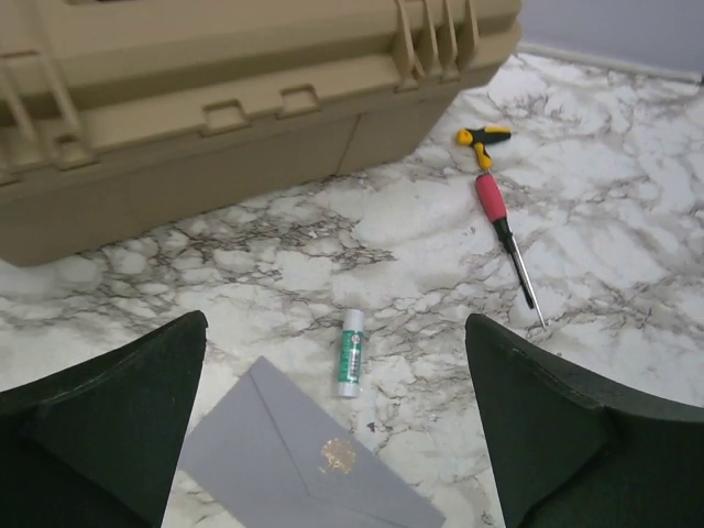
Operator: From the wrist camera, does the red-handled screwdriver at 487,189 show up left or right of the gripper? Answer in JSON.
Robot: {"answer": "right"}
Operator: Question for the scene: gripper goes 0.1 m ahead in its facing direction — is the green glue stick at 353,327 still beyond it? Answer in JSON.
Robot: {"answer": true}
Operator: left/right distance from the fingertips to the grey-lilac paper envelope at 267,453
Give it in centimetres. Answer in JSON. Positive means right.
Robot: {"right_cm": -6.9}
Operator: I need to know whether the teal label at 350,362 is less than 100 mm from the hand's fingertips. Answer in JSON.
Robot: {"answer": false}
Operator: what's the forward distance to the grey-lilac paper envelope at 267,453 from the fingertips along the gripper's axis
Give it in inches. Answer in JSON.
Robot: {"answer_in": 1.4}
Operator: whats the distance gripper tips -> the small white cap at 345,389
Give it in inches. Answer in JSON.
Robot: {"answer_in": 10.1}
